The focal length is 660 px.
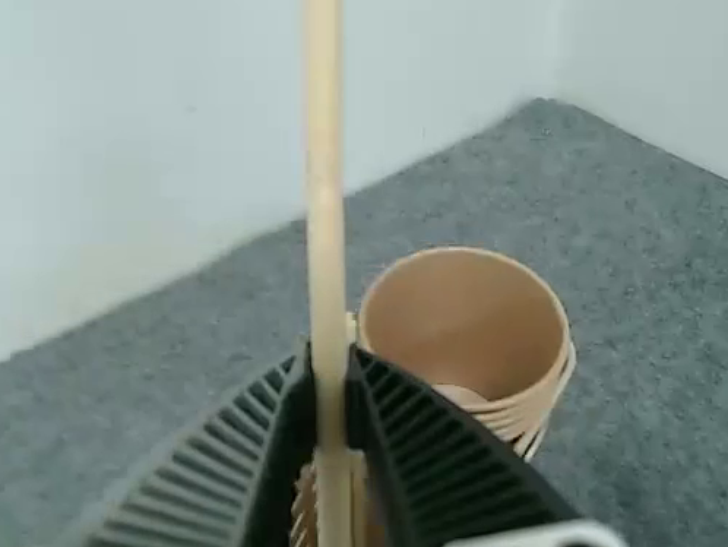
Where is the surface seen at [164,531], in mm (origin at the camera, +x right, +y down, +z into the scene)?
(-24, 31, 82)

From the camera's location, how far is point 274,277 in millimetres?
511

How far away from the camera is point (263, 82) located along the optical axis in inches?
18.43

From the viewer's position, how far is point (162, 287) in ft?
1.65

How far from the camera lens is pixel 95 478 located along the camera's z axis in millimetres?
382

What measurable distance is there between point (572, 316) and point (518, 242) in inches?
3.53

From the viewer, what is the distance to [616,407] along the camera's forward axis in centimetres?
42.1

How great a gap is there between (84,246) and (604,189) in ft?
1.45

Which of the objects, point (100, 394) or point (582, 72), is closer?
point (100, 394)

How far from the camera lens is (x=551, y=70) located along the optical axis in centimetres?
69.6

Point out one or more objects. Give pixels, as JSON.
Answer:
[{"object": "wooden chopstick", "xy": [322, 113]}]

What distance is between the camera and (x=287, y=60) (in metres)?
0.47

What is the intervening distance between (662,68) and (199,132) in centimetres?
43.1

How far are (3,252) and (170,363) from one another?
0.12 metres

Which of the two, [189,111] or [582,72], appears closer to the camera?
[189,111]

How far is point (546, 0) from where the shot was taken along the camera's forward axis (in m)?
0.62

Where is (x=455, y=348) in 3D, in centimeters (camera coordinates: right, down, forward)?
(4.2, 3.5, 30.5)

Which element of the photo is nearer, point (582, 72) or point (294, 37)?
point (294, 37)
